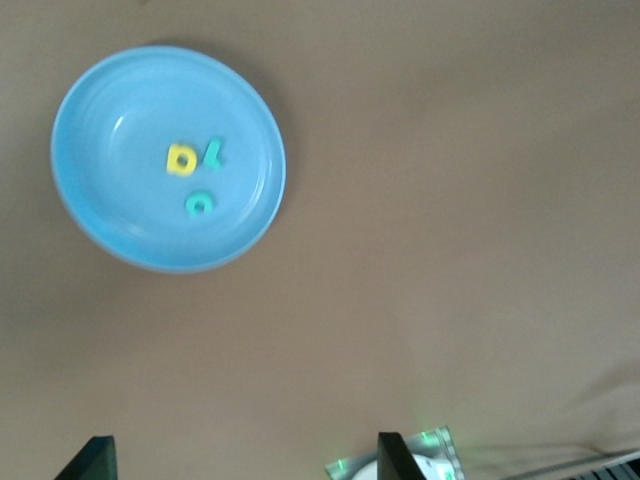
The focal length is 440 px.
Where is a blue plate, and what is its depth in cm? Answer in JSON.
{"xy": [168, 149], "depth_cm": 39.2}
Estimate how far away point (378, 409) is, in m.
0.615
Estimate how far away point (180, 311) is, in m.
0.493
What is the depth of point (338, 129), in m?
0.401
